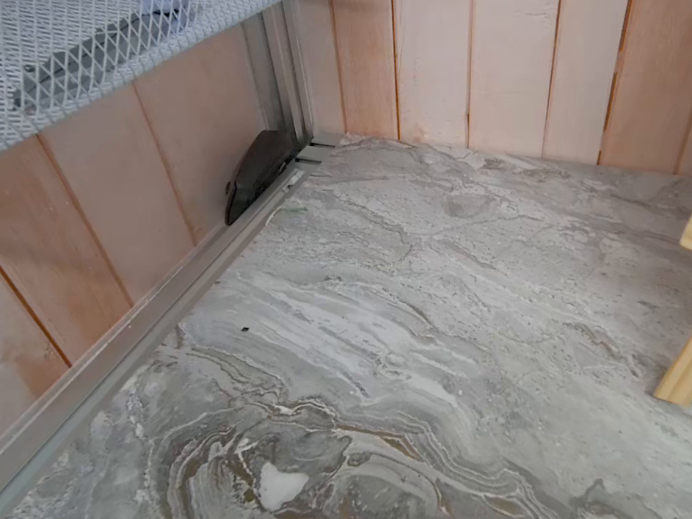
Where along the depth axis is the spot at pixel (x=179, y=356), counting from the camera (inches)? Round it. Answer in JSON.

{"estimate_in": 11}

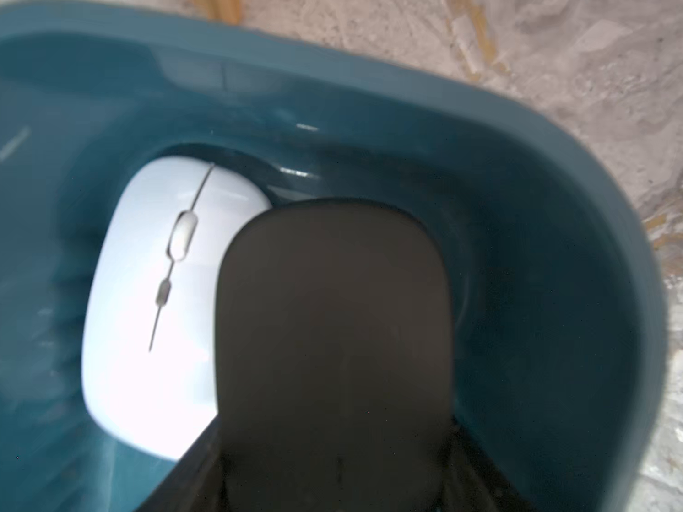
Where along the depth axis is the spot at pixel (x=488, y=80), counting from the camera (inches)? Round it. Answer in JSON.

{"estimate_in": 4}

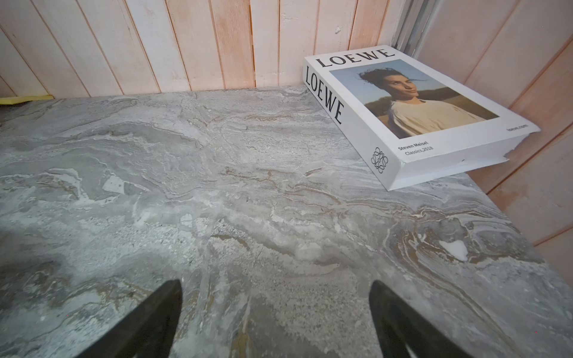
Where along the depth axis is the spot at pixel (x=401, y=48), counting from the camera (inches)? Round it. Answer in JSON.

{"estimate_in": 14}

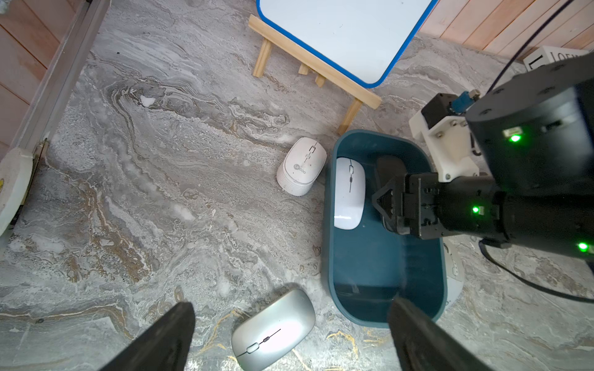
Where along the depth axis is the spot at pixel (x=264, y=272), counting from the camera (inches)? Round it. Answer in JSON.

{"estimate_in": 11}

